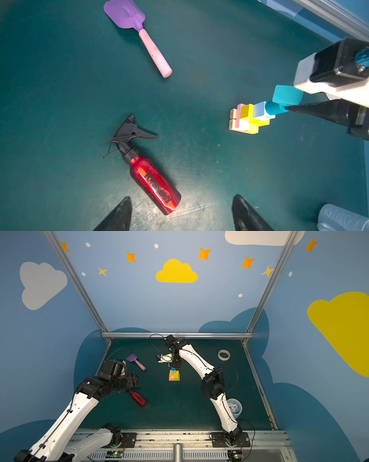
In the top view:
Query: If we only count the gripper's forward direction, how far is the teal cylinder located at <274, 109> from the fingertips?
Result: 17.8 cm
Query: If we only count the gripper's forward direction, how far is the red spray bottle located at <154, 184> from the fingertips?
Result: 11.0 cm
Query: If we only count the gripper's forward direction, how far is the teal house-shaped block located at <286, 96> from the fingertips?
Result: 14.9 cm
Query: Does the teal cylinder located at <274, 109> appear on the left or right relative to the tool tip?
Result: right
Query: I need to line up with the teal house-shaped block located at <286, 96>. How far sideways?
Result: 17.6 cm to the right
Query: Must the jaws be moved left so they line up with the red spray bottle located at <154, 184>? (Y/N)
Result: Y
